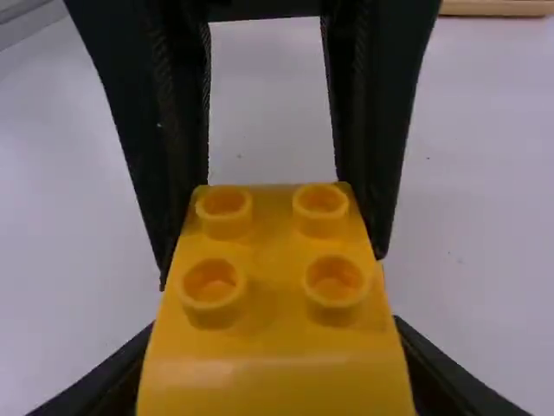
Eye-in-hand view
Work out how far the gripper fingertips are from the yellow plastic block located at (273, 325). 45 mm.
